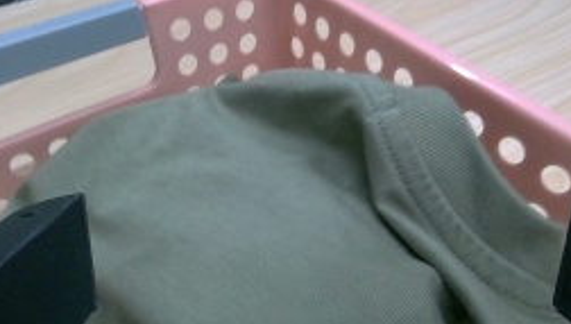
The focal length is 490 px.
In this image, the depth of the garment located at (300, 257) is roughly 5 in.
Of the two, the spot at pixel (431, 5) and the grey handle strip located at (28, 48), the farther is the spot at pixel (431, 5).
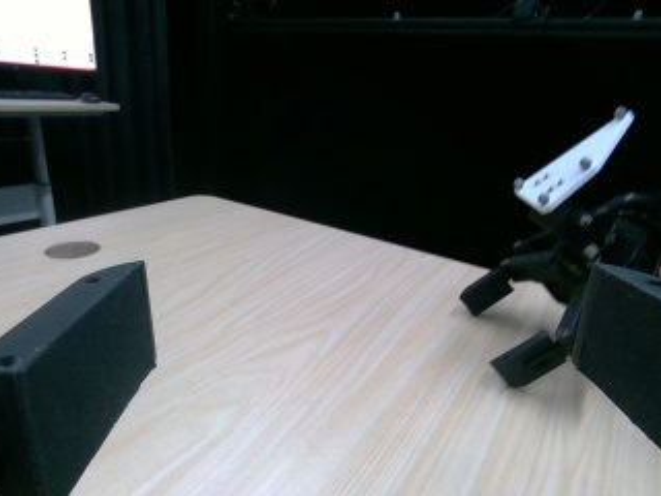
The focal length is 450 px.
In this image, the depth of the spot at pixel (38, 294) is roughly 14 in.
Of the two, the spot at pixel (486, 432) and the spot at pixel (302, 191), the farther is the spot at pixel (302, 191).
